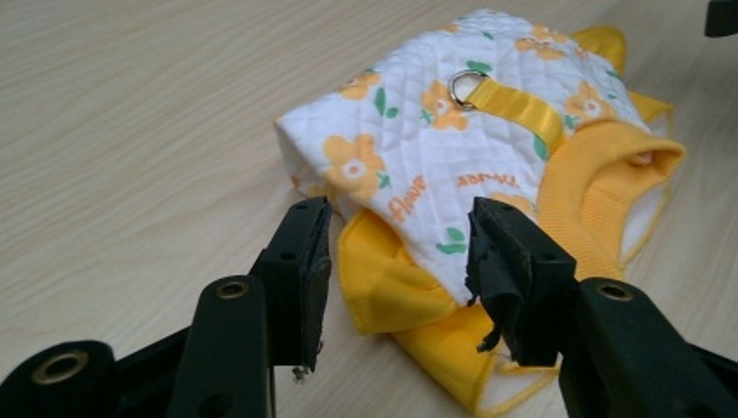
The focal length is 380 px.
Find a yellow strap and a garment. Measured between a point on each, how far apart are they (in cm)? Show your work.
Yellow strap: pixel (500, 100), depth: about 18.8 cm
Garment: pixel (389, 150), depth: about 16.3 cm
Offset across the image: about 6.4 cm
Depth offset = 18.8 - 16.3 = 2.5 cm
Distance = sqrt(offset across the image^2 + depth offset^2) = sqrt(6.4^2 + 2.5^2) = 6.9 cm
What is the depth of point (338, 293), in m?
0.162
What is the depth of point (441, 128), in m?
0.185
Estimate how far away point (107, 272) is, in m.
0.160
